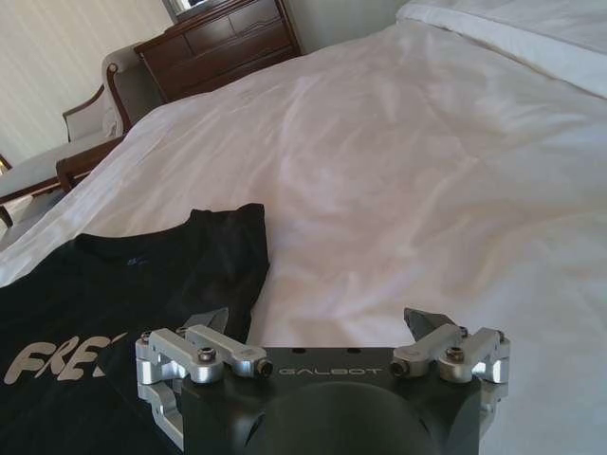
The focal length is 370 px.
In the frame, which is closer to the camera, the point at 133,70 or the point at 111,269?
the point at 111,269

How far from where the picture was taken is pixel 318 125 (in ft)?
2.142

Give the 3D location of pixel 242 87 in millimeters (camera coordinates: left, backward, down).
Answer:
(184, -1194, -462)

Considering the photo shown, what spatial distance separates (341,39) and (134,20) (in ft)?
5.667

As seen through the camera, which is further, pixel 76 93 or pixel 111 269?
pixel 76 93

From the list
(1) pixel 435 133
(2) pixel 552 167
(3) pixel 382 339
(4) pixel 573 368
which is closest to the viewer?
(4) pixel 573 368

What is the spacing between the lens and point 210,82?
283.2 cm

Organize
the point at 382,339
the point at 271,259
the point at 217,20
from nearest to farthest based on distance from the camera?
the point at 382,339 → the point at 271,259 → the point at 217,20

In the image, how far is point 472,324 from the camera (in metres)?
0.250

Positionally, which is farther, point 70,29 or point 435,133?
point 70,29

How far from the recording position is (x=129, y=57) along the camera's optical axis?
2682mm

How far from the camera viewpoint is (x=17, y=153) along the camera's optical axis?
12.332 ft

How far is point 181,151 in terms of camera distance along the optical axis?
0.862 m

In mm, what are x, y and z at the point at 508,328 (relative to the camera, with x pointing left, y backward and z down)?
(-137, -241, 64)

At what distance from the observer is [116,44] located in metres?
3.148

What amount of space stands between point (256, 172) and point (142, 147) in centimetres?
56.8

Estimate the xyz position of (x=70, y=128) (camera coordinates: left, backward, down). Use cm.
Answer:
(214.8, -345.8, -96.3)

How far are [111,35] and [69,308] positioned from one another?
343.5 centimetres

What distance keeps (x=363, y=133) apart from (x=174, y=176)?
389 mm

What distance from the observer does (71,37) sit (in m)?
3.131

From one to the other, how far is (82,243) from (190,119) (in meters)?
0.626

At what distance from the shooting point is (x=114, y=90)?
8.741 ft

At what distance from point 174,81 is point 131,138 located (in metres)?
1.856
